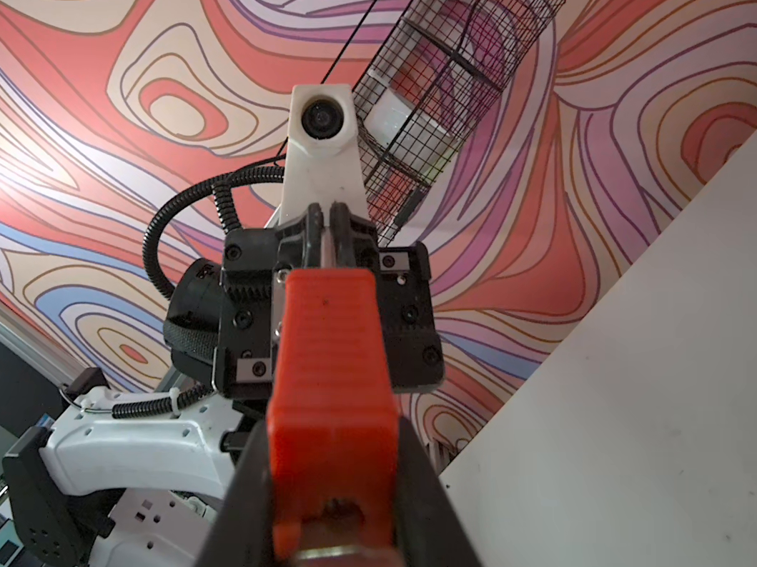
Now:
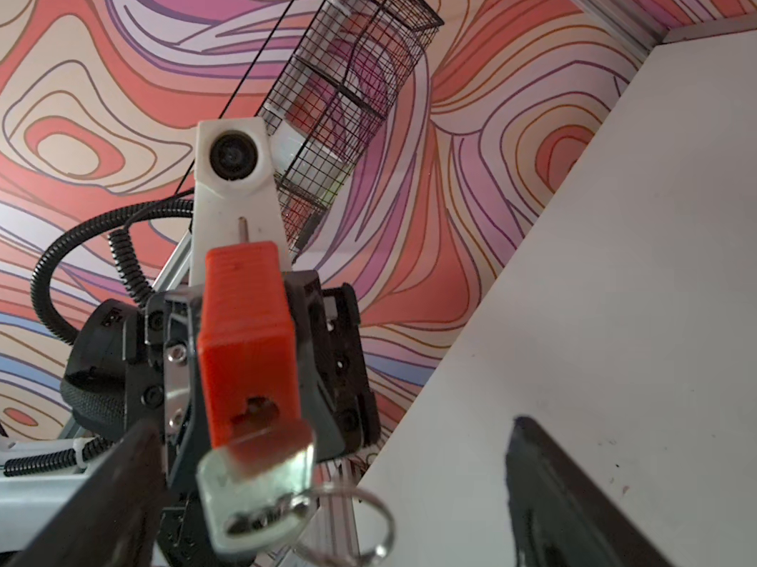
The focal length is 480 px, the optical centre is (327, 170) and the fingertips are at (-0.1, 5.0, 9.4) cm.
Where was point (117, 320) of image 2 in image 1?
[209, 274]
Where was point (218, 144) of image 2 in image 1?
[310, 107]
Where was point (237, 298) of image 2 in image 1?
[323, 354]
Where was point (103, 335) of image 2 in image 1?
[196, 288]
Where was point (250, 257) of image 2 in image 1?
[342, 291]
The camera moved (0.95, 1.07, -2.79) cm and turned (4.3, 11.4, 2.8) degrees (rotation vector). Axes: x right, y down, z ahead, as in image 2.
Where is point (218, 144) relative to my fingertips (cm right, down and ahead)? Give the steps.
In image 1: (310, 107)
Lens distortion: small
Without the rotation = (310, 107) rotated by (-4.3, -11.4, -2.8) degrees = (211, 146)
Disparity in x = 211 - 218 = -7 px, too small to triangulate
Depth: about 21.8 cm
Right of the camera = (x - centre x) * depth / focal length = (218 - 327) * 21.8 / 480 = -5.0 cm
Down from the camera = (y - centre y) * depth / focal length = (144 - 170) * 21.8 / 480 = -1.2 cm
From the fingertips = (right, down, depth) - fingertips = (-5.0, -1.2, 21.8) - (-0.1, 5.0, 9.4) = (-4.9, -6.2, 12.4) cm
Between the fingers? no
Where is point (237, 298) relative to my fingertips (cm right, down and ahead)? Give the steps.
In image 1: (323, 354)
Lens distortion: small
Without the rotation = (323, 354) rotated by (-4.3, -11.4, -2.8) degrees = (235, 403)
Disparity in y = 403 - 298 = 105 px
Pixels from centre = 403 - 170 = 233 px
Depth = (focal length * move down - pixels from centre * move ahead) / disparity = (480 * 1.07 - 233 * (-2.79)) / 105 = (513.6 - (-650.07)) / 105 = 1163.67 / 105 = 11.1 cm
Right of the camera = (x - centre x) * depth / focal length = (237 - 327) * 11.1 / 480 = -2.1 cm
Down from the camera = (y - centre y) * depth / focal length = (298 - 170) * 11.1 / 480 = 3.0 cm
From the fingertips = (right, down, depth) - fingertips = (-2.1, 3.0, 11.1) - (-0.1, 5.0, 9.4) = (-2.0, -2.0, 1.7) cm
Between the fingers? no
